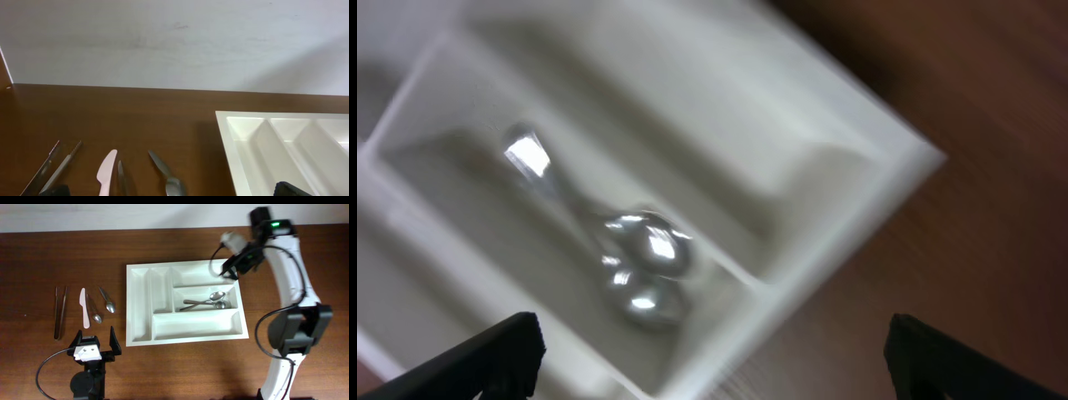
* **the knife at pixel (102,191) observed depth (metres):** 0.302
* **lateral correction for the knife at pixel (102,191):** left
